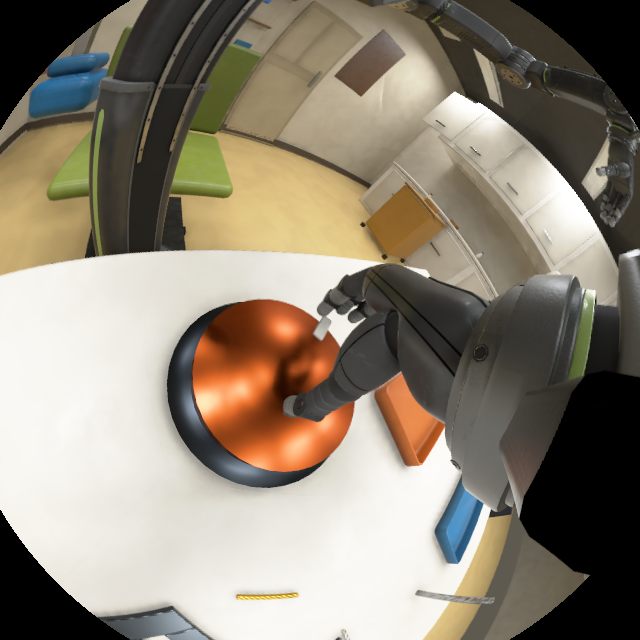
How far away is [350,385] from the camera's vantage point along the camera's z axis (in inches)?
3.52

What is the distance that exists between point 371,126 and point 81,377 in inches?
171.01

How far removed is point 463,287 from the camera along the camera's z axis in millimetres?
2379

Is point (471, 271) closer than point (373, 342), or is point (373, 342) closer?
point (373, 342)

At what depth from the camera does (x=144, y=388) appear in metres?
0.135

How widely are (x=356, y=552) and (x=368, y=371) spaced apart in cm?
25.2

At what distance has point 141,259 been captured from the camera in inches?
6.96

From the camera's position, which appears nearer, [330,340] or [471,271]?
[330,340]

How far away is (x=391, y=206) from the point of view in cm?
234.1

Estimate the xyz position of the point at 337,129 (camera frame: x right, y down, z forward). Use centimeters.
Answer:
(27.6, -300.5, 263.2)

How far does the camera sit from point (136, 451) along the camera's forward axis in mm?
108

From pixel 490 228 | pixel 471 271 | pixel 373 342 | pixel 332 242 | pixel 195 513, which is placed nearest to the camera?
pixel 373 342

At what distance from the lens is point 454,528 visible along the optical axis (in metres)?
0.236

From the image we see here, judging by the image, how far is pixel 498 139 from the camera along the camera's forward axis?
1.565 meters

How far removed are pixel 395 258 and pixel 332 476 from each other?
9.878 ft

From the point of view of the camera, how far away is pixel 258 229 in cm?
147.5

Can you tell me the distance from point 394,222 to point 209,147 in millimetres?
2156

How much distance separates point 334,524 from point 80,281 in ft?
1.146

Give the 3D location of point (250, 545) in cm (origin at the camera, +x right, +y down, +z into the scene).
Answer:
(-5.9, 19.0, 11.3)

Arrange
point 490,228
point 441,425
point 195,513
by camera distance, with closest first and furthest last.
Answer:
point 195,513
point 441,425
point 490,228

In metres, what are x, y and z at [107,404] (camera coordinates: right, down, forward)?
(-0.164, 0.065, 0.109)

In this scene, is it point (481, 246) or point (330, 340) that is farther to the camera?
point (481, 246)

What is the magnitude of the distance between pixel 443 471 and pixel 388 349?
0.398 m
